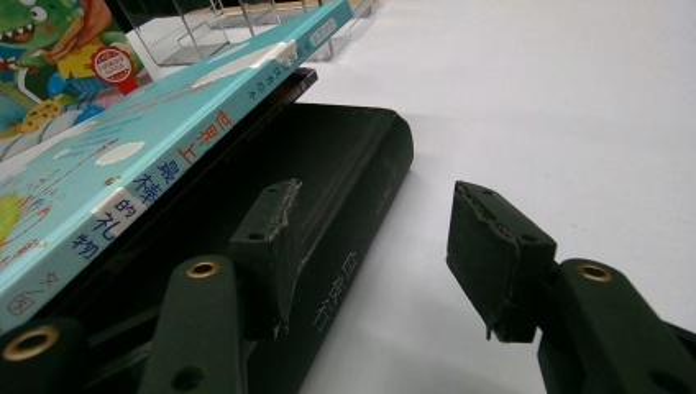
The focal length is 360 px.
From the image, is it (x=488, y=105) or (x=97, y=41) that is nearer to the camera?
(x=488, y=105)

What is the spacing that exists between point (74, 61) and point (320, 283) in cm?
35.4

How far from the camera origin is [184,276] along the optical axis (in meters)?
0.066

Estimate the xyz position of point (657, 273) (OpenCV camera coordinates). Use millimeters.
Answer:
(116, 29, 132)

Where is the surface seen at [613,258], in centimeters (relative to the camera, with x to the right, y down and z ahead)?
(10.5, 2.4, 14.0)

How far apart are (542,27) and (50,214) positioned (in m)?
0.338

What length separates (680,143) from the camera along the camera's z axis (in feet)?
0.567

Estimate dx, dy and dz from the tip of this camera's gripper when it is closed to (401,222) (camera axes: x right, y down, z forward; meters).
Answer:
(0.018, 0.006, 0.062)

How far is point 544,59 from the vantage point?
0.252 m

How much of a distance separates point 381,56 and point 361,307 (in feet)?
0.767

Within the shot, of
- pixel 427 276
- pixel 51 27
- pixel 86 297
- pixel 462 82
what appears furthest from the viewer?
pixel 51 27

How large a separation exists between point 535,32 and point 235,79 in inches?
10.23

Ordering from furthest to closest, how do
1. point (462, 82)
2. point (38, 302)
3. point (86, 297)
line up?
point (462, 82)
point (86, 297)
point (38, 302)

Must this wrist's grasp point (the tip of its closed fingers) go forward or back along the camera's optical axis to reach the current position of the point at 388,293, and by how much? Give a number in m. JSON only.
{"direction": "forward", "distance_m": 0.037}

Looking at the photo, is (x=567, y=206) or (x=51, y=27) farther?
(x=51, y=27)

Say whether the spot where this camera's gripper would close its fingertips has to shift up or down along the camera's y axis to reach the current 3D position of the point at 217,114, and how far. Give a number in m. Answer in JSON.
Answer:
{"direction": "up", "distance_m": 0.035}

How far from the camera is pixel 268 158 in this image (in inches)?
6.75

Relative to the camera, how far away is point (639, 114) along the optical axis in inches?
7.61

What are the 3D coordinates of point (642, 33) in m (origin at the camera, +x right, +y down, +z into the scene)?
(0.207, -0.115, 0.249)

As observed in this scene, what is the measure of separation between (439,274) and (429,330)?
25 mm

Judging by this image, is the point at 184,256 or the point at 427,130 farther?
the point at 427,130

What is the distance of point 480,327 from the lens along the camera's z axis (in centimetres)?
13.2

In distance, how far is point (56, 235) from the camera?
96 mm

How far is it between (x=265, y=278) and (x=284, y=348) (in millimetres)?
54

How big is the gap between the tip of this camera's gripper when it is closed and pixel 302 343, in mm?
51

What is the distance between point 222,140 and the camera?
17.4 cm

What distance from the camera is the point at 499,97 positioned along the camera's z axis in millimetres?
231
